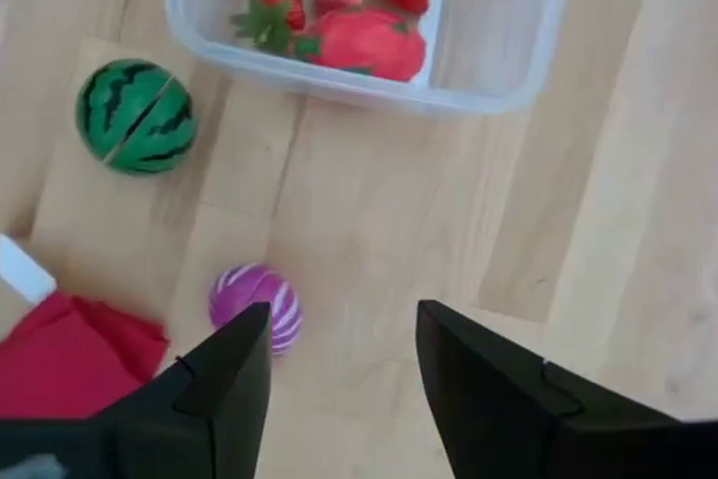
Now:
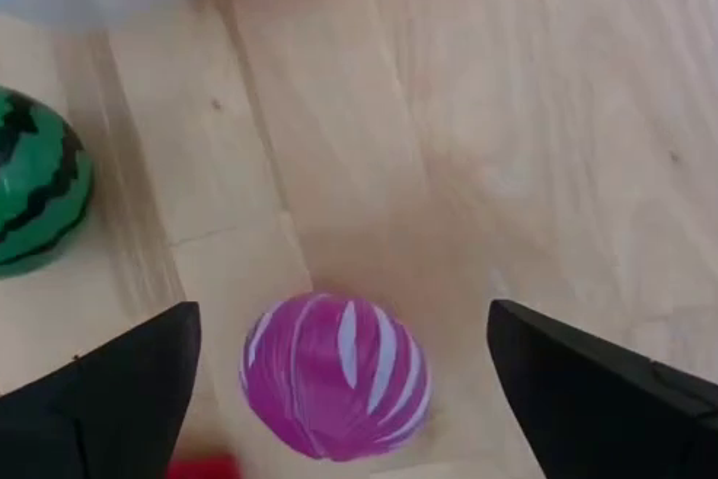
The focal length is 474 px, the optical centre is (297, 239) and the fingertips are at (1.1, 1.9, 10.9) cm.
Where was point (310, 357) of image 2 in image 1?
[259, 297]
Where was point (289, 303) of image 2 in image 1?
[257, 268]
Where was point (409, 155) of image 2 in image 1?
[342, 232]
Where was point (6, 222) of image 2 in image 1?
[156, 154]
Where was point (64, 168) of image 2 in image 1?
[189, 142]
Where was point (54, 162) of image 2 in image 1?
[188, 137]
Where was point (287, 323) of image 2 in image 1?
[253, 278]
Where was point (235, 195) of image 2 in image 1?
[250, 198]
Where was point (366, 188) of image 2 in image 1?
[313, 234]
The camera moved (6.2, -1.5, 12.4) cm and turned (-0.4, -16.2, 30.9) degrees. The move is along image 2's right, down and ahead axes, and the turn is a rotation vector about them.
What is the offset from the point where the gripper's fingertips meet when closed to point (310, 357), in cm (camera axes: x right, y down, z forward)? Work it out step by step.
Match in image 1: (259, 297)
Lens distortion: small
Corrected for the turn = (259, 297) rotated by (0.4, 16.2, -30.9) degrees = (424, 271)
Disparity in x = 424 - 310 = 114 px
Pixels from centre = 424 - 297 = 127 px
Depth = (focal length * move right - pixels from centre * move ahead) / disparity = (474 * 6.2 - 127 * 12.4) / 114 = (2938.8 - 1574.8) / 114 = 1364 / 114 = 12.0 cm
Right of the camera = (x - centre x) * depth / focal length = (310 - 297) * 12.0 / 474 = 0.3 cm
Down from the camera = (y - centre y) * depth / focal length = (357 - 239) * 12.0 / 474 = 3.0 cm
From the fingertips = (right, down, depth) - fingertips = (0.3, 3.0, 12.0) - (1.1, 1.9, 10.9) = (-0.8, 1.1, 1.1) cm
Between the fingers? maybe
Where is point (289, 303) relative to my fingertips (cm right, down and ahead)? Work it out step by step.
Match in image 1: (257, 268)
Lens distortion: small
Corrected for the turn = (257, 268) rotated by (0.4, 16.2, -30.9) degrees = (406, 246)
Disparity in x = 406 - 289 = 117 px
Pixels from centre = 406 - 297 = 109 px
Depth = (focal length * move right - pixels from centre * move ahead) / disparity = (474 * 6.2 - 109 * 12.4) / 117 = (2938.8 - 1351.6) / 117 = 1587.2 / 117 = 13.6 cm
Right of the camera = (x - centre x) * depth / focal length = (289 - 297) * 13.6 / 474 = -0.2 cm
Down from the camera = (y - centre y) * depth / focal length = (303 - 239) * 13.6 / 474 = 1.8 cm
From the fingertips = (right, down, depth) - fingertips = (-0.2, 1.8, 13.6) - (1.1, 1.9, 10.9) = (-1.3, -0.1, 2.7) cm
Between the fingers? no
